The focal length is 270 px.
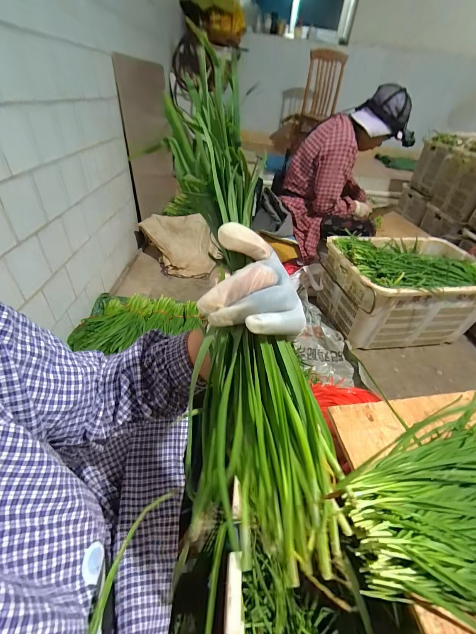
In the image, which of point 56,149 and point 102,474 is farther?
point 56,149

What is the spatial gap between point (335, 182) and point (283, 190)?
0.26 m

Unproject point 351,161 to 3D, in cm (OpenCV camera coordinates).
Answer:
(51.9, -71.3, 124.1)

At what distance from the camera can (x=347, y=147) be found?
47.44 inches

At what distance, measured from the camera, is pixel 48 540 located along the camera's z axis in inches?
8.03

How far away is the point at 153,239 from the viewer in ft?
5.08

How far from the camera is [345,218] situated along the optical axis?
1.38 m

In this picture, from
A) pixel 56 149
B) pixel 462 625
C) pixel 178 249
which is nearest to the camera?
pixel 462 625

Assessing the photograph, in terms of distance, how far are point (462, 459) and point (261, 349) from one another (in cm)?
50.4

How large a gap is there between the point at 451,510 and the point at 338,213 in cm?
130.0

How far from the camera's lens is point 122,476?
0.40 m

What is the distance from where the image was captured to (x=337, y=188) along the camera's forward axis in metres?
1.29

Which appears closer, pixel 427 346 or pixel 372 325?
pixel 372 325

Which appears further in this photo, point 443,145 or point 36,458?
point 443,145

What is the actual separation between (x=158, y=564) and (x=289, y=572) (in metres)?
0.22

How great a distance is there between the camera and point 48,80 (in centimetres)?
77.1

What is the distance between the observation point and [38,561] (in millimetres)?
193

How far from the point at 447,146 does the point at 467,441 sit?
2.34 m

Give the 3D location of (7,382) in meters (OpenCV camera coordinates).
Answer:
(-0.177, 0.051, 0.208)

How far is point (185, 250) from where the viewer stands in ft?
5.33

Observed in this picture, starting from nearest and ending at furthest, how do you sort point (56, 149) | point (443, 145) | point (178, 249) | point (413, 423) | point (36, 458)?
point (36, 458) → point (413, 423) → point (56, 149) → point (178, 249) → point (443, 145)

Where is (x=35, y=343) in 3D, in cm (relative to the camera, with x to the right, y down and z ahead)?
(-18.8, 2.4, 25.1)

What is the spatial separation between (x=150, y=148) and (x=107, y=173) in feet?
3.46
